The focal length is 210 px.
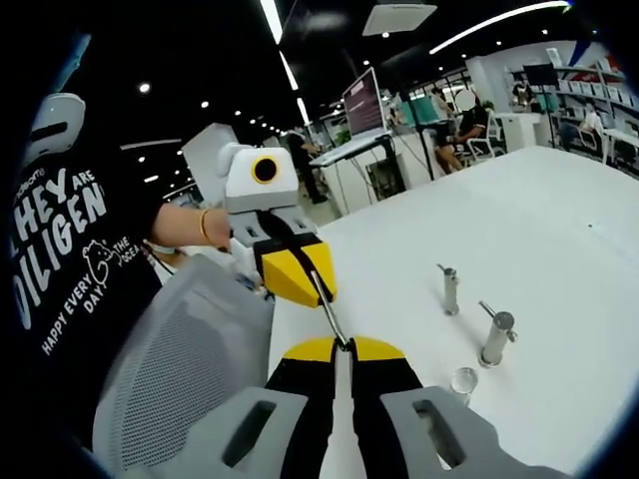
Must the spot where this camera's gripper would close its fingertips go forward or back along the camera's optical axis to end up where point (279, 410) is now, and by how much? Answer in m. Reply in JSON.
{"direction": "back", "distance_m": 0.080}

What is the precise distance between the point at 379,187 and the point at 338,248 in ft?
7.065

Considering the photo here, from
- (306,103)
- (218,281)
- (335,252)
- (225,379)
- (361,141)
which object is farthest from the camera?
(306,103)

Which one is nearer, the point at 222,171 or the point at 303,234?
the point at 303,234

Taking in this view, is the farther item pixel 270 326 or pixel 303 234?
pixel 270 326

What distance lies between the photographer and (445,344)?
0.182m

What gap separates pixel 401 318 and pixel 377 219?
309mm

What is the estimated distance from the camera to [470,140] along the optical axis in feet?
5.334

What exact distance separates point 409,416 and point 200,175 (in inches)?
181.79

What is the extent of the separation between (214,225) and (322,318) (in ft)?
0.674

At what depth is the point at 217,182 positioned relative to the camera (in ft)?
11.811

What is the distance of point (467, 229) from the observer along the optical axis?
1.077 feet

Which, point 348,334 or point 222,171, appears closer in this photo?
point 222,171

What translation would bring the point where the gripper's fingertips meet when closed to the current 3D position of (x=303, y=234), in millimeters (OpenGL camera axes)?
(-28, 70, -50)

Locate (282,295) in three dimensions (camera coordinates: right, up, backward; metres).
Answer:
(-0.034, -0.035, -0.139)

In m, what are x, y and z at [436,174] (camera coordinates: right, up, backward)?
(1.118, 0.750, -1.995)

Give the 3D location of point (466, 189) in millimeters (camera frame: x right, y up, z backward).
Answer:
(350, 143, -461)

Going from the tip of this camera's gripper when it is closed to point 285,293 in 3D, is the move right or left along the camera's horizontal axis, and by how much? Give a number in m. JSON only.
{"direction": "left", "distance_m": 0.035}

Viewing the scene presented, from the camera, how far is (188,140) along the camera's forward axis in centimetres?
342.1

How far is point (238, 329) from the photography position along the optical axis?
0.304 m

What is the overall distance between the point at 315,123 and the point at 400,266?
16.575 ft

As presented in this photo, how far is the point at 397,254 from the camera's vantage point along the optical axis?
353 mm

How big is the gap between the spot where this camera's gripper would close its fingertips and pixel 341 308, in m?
0.173

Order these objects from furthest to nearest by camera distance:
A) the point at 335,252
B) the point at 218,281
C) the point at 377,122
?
the point at 377,122 > the point at 335,252 > the point at 218,281

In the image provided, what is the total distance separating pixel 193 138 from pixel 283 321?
460.2 cm

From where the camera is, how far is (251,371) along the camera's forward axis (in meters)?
0.271

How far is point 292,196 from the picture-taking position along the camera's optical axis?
217 mm
